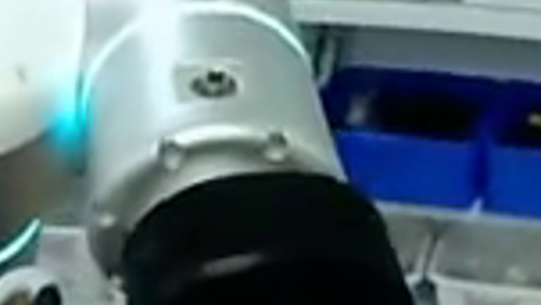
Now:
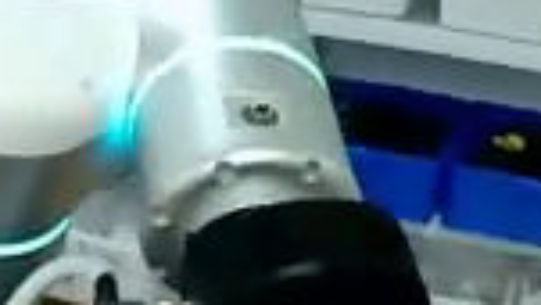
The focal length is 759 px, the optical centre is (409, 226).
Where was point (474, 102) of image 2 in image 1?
[508, 81]
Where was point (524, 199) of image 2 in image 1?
out of view
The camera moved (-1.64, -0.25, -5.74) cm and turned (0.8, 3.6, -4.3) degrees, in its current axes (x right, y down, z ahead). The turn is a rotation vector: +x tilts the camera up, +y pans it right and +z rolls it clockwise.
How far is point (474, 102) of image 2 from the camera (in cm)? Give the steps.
Match in image 1: (508, 81)
Lens distortion: small
With the camera's turn undone = (508, 81) rotated by (-0.8, -3.6, 4.3) degrees = (470, 99)
Shift in x = 470 − 474 = -4 px, too small to triangulate
Estimated depth ≈ 209.3 cm
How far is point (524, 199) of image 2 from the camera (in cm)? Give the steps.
Match in image 1: out of view, so can't triangulate
Estimated depth ≈ 158.6 cm
